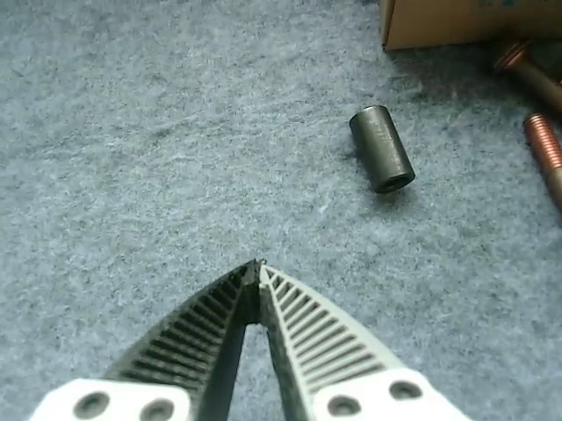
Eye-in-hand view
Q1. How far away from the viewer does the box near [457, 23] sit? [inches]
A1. Approx. 6.8in

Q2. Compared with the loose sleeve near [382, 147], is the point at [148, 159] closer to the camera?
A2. No

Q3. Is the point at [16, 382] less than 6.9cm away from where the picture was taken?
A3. No

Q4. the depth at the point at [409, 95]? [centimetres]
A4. Approx. 18.5cm

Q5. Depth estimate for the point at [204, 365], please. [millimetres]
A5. Approx. 88mm

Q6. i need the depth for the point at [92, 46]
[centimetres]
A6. Approx. 22.1cm

